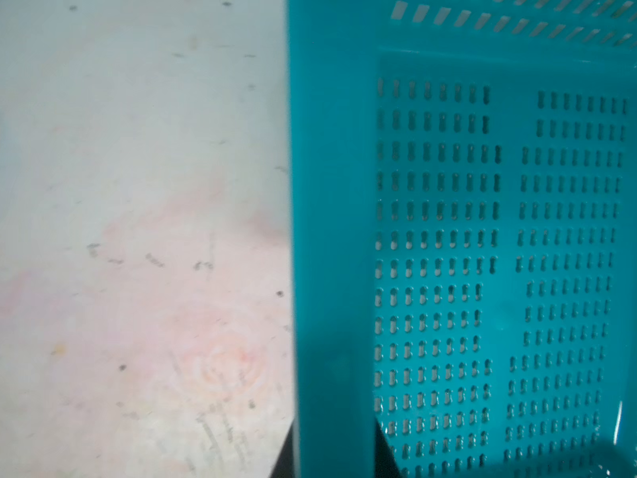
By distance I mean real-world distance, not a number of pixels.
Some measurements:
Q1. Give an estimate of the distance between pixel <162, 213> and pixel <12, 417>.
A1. Around 129mm.

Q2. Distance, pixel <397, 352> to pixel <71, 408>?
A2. Around 182mm.

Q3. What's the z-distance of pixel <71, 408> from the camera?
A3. Around 149mm.

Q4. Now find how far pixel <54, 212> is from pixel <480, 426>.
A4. Around 270mm.

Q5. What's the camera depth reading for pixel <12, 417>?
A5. Around 147mm.

